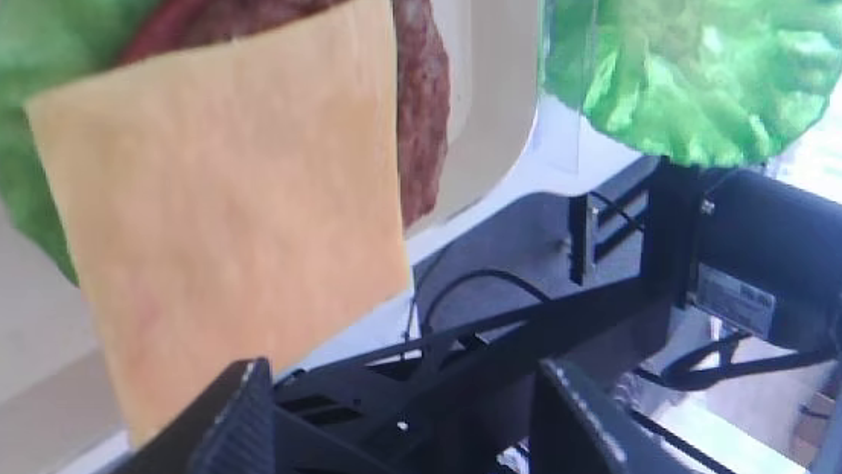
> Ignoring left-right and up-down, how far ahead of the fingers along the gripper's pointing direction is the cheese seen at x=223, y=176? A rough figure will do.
5 cm or so.
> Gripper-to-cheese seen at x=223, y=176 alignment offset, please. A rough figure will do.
Approximately 4 cm to the left and 2 cm up.
